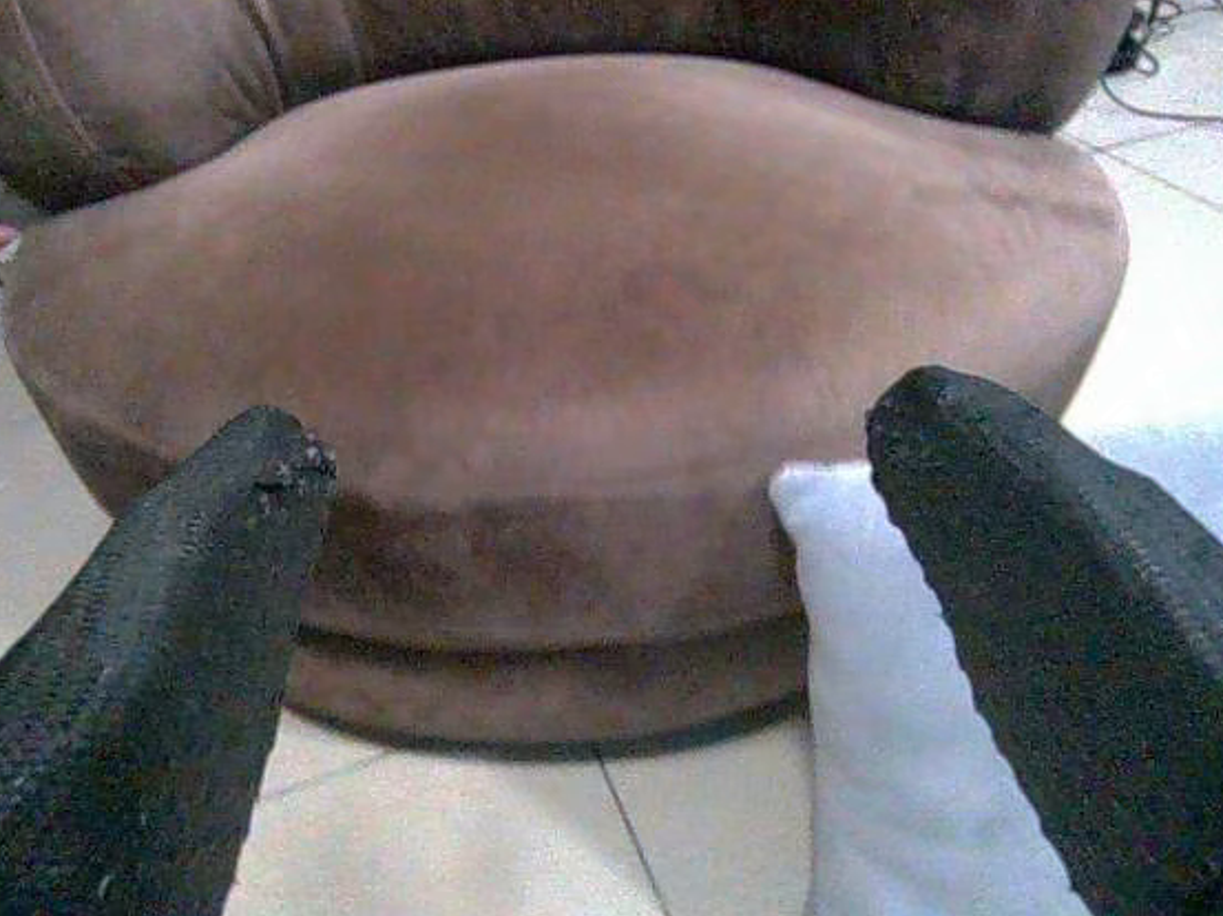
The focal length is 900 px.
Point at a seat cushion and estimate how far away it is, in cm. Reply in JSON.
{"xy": [578, 293], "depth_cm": 49.9}
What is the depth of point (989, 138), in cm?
65.9
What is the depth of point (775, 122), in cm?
65.4
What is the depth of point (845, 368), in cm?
47.8
